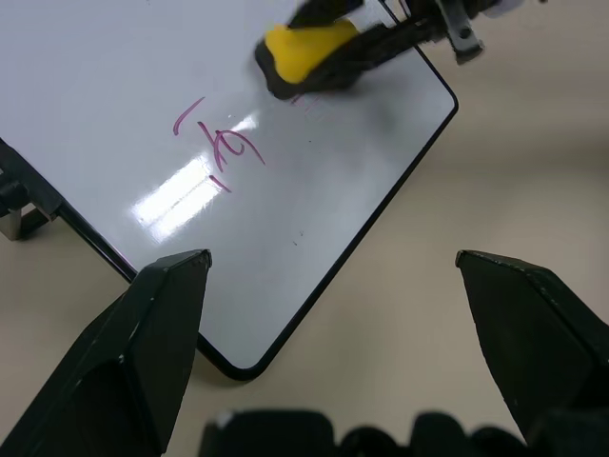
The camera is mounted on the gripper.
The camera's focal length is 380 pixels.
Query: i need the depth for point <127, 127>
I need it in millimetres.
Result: I'd say 169 millimetres.
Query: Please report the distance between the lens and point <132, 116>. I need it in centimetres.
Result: Maybe 17.1 centimetres.
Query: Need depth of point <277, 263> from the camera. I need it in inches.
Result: I'd estimate 7.4 inches.
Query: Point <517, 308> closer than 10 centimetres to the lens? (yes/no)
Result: Yes.
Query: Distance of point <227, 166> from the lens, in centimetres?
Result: It's about 18.9 centimetres away.
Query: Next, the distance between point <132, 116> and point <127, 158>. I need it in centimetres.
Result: 2.1 centimetres or so.
